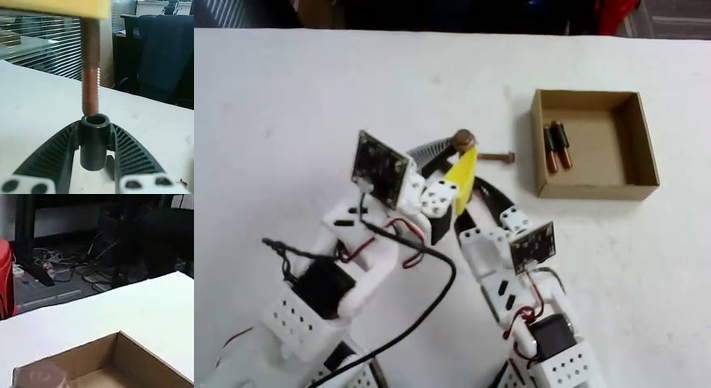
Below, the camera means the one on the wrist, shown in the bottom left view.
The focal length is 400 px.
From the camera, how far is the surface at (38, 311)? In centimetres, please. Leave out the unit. 59.7
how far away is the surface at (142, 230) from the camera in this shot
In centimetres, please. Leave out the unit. 221.9
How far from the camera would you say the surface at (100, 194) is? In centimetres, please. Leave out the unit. 293.6
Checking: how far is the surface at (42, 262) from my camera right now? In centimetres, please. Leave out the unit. 292.2
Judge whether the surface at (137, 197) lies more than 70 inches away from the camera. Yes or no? Yes.
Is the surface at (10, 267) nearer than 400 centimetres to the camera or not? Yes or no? Yes.
